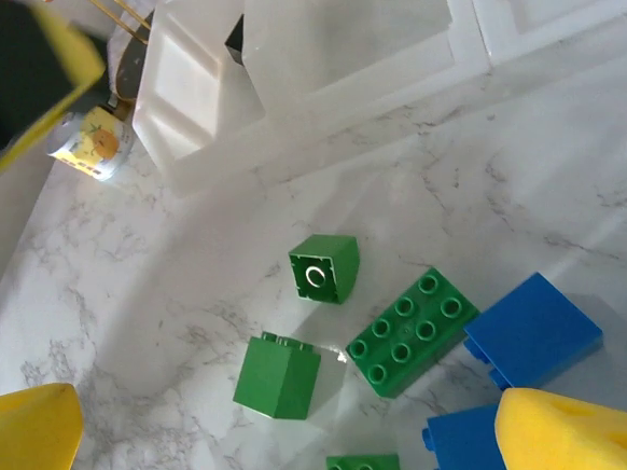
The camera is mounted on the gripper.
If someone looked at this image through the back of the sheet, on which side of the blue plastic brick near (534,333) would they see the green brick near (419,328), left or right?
right
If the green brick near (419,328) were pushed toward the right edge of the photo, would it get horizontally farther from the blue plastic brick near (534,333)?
no
